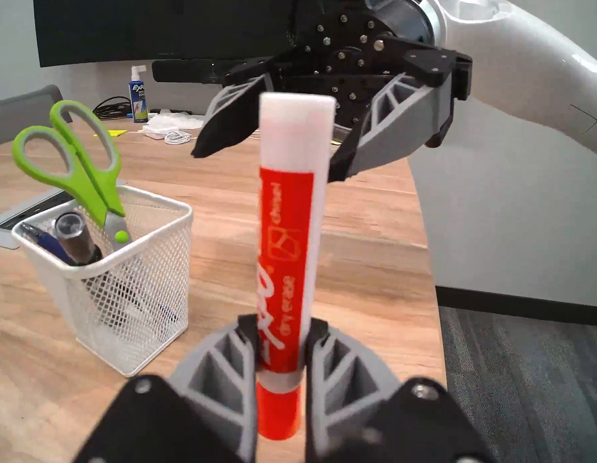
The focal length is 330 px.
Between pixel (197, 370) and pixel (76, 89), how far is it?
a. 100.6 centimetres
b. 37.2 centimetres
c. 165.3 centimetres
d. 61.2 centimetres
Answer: c
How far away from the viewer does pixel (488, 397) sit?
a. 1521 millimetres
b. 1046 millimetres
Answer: b
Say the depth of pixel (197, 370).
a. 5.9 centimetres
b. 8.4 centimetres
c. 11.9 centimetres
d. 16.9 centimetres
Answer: b
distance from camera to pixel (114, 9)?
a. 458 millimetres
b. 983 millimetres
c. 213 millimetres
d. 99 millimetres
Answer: b
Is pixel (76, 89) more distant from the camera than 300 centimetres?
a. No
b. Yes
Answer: a
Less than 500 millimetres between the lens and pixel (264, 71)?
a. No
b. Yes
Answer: b
